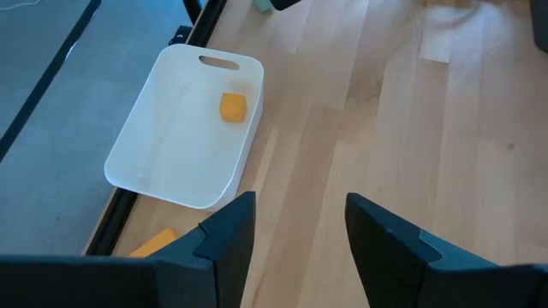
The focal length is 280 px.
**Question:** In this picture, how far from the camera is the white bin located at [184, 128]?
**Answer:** About 0.414 m.

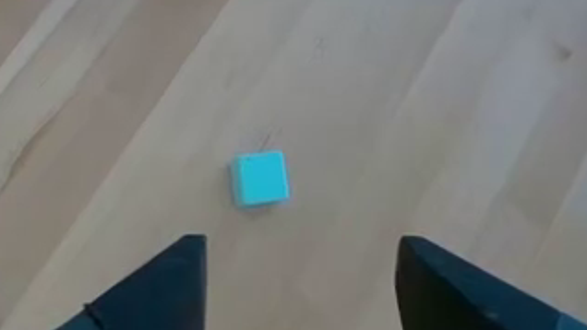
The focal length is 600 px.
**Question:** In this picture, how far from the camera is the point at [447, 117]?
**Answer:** About 0.444 m.

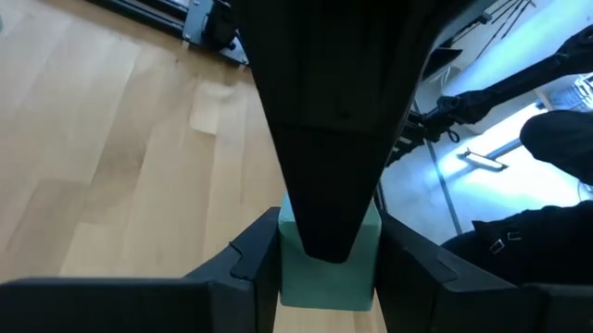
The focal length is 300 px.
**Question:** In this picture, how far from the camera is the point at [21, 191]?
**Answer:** About 0.321 m.

